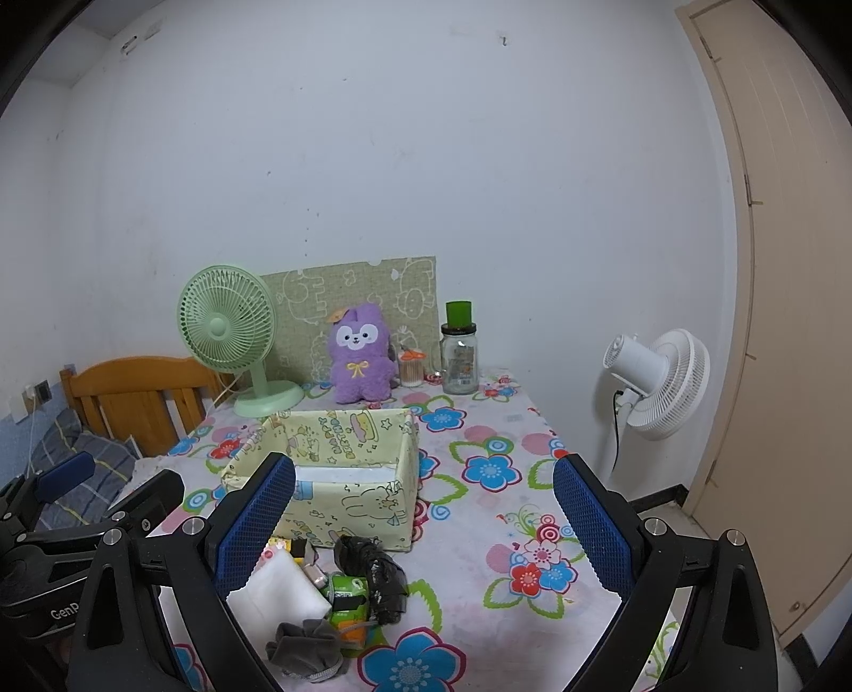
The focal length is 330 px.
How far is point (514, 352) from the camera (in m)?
0.798
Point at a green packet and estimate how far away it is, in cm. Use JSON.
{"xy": [349, 599], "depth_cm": 22.5}
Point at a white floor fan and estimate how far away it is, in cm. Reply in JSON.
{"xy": [661, 384], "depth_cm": 61.9}
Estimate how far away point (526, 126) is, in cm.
61.4
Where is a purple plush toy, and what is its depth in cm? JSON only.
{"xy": [360, 354], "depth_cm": 66.3}
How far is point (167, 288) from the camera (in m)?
0.690
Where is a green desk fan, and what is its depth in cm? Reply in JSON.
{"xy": [229, 325], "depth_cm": 51.8}
